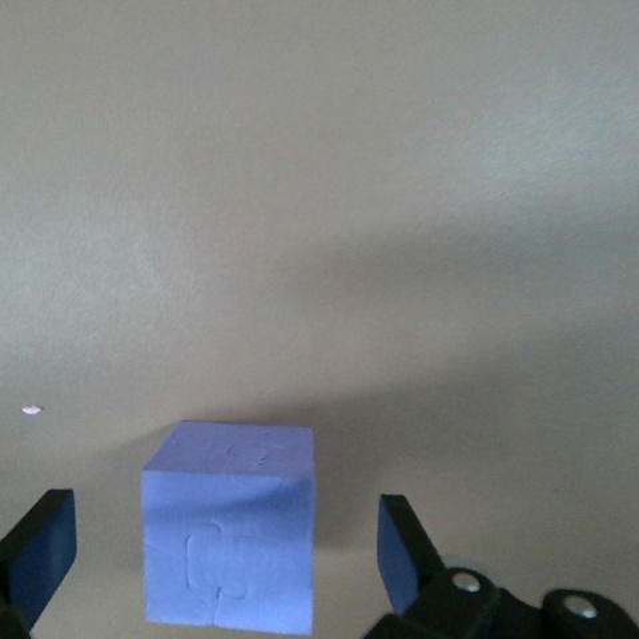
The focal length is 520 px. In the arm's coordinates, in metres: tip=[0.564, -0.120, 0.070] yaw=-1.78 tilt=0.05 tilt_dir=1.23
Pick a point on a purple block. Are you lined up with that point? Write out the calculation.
Purple block: at (230, 526)
Going straight down, the gripper lands at: (229, 511)
Gap right in the image ≈ 0.001 m
Gap up in the image ≈ -0.005 m
Image right, in the arm's axes = (cos(yaw), sin(yaw)) = (cos(-1.78), sin(-1.78)) = (-0.208, -0.978)
Image up, in the arm's axes = (-sin(yaw), cos(yaw)) = (0.978, -0.208)
Move = gap right × image right + gap up × image up = 0.001 × (-0.208, -0.978) + (-0.005) × (0.978, -0.208) = (-0.005, 0.000) m
Goal = tip + move = (0.564, -0.120) + (-0.005, 0.000) = (0.559, -0.120) m
Length of the move = √((-0.005)² + 0.000²) = 0.005 m
Lined up (within 0.02 m)? 0.005 < 0.02, so yes
